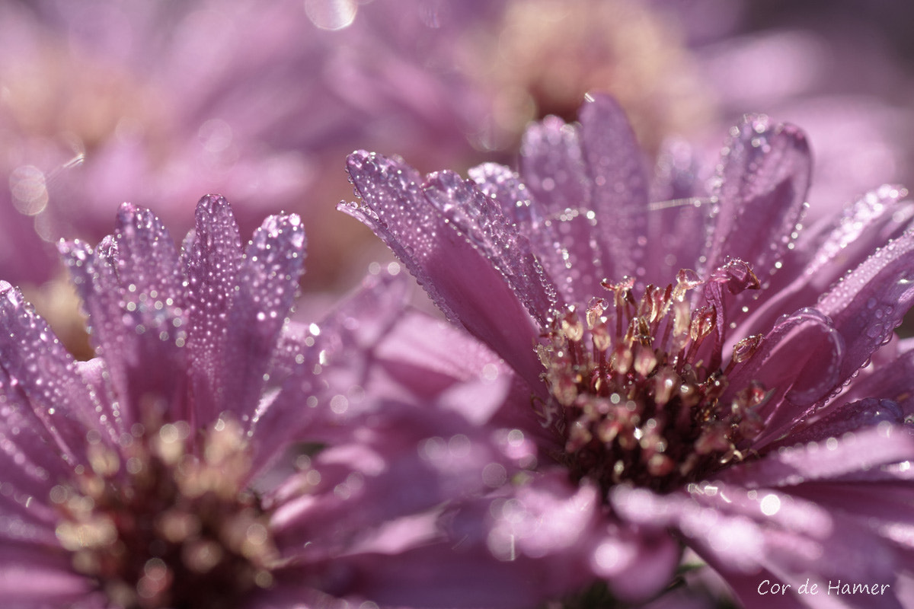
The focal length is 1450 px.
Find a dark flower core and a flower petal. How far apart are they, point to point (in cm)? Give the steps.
Dark flower core: pixel (650, 384), depth ≈ 6.3 cm
Flower petal: pixel (442, 259), depth ≈ 6.0 cm
Offset in the image plane ≈ 1.1 cm
Depth offset = 6.3 - 6.0 = 0.3 cm
Straight-line distance = sqrt(offset in the image plane^2 + depth offset^2) = sqrt(1.1^2 + 0.3^2) = 1.1 cm
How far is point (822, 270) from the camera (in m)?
0.065
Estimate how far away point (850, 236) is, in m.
0.065
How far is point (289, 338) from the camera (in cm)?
5.8
